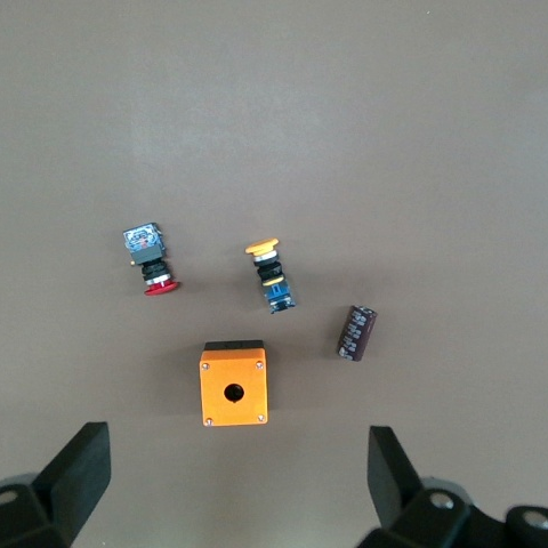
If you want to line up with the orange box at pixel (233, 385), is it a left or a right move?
I'd say left.

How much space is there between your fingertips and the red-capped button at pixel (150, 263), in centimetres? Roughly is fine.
roughly 36 cm

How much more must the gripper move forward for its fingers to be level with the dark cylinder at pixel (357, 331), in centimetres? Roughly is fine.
Roughly 35 cm.

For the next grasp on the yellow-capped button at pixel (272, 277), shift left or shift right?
Right, I think.

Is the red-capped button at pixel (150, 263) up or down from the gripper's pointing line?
It's up in the gripper's frame.

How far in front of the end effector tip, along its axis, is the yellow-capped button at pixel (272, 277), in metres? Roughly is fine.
0.34 m or so.

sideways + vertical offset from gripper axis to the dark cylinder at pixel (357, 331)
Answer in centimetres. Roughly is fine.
Go 11 cm to the right and 5 cm down.

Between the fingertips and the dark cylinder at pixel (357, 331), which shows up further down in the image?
The fingertips are further down in the image.

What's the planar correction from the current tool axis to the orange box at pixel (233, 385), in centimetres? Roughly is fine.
The sideways and vertical offset from the gripper's axis to the orange box at pixel (233, 385) is 3 cm to the left and 10 cm down.

